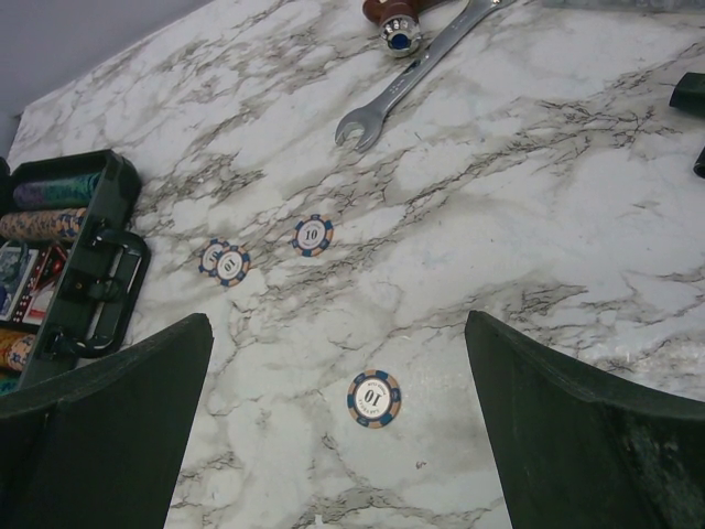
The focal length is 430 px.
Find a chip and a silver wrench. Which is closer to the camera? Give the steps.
Chip: pixel (372, 391), depth ≈ 30.9 cm
Silver wrench: pixel (368, 118), depth ≈ 39.4 cm
Comparison: 30.9 < 39.4
Closer: chip
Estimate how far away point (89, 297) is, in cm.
45.4
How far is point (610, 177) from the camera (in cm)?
29.1
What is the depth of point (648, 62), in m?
0.308
